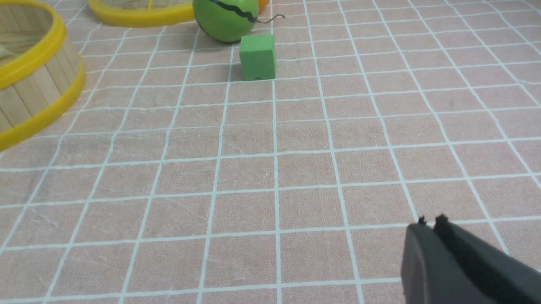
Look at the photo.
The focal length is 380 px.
Q: Is the small green cube's width under 5 cm? (yes/no)
A: Yes.
